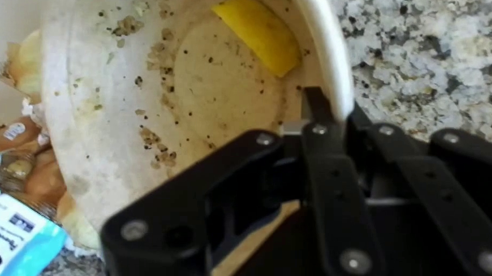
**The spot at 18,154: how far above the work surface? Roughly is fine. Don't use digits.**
eight centimetres

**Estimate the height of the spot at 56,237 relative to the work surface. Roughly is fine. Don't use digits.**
eight centimetres

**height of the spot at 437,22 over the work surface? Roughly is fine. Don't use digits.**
zero centimetres

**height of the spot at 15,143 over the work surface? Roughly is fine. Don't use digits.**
seven centimetres

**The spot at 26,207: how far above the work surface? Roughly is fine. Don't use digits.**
ten centimetres

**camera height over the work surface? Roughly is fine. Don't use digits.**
thirty centimetres

